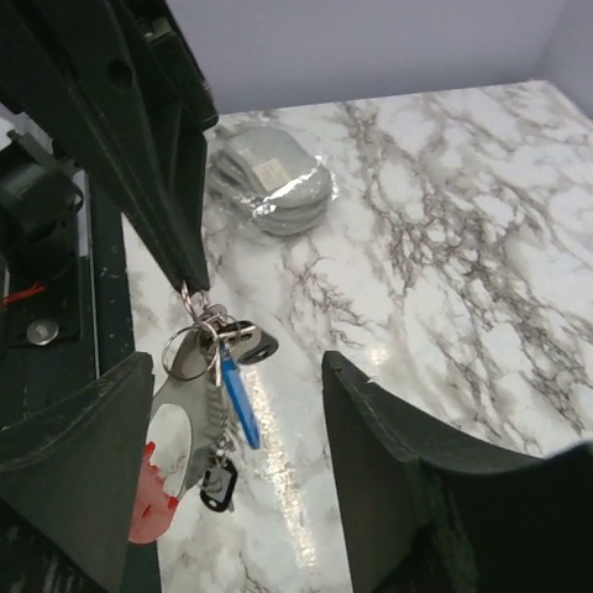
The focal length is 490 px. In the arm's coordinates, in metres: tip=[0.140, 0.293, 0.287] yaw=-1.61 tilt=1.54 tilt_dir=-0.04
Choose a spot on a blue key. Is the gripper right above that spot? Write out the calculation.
Blue key: at (231, 377)
Where the gripper would land: (232, 551)
Gap right in the picture: about -0.002 m
Gap up in the picture: about 0.016 m
Picture right, in the arm's axes = (cos(yaw), sin(yaw)) = (cos(-1.61), sin(-1.61)) = (-0.039, -0.999)
Picture up, in the arm's axes = (-sin(yaw), cos(yaw)) = (0.999, -0.039)
Move = gap right * picture right + gap up * picture up = -0.002 * (-0.039, -0.999) + 0.016 * (0.999, -0.039) = (0.016, 0.001) m
Goal = tip + move = (0.140, 0.293) + (0.016, 0.001) = (0.156, 0.294) m
Distance to move = sqrt(0.016^2 + 0.001^2) = 0.016 m
Lined up (within 0.02 m)? 0.016 < 0.02, so yes
